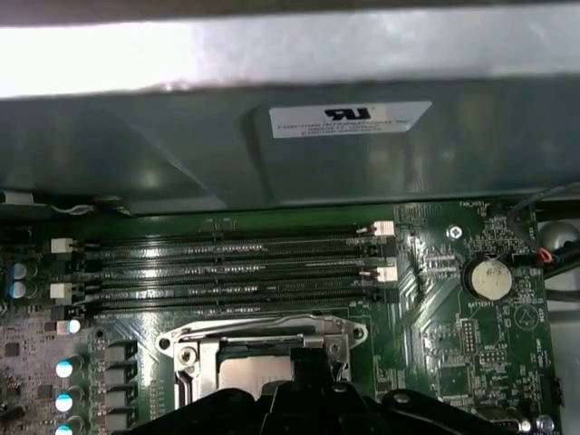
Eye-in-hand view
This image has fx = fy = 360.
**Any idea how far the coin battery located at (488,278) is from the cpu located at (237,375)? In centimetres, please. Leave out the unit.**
12.8

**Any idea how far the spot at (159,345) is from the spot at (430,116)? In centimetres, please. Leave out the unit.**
15.9

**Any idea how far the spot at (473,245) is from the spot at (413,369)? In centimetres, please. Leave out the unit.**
6.8

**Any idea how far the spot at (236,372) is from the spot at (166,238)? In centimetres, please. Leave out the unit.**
7.2

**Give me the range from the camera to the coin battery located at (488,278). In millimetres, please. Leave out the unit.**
173

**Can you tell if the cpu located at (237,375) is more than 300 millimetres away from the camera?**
No

